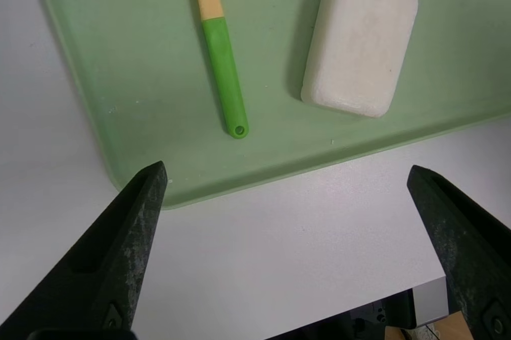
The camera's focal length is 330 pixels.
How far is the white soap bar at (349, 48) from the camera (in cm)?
21.9
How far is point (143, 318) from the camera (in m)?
0.251
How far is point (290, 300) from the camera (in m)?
0.277
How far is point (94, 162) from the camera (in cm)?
21.6
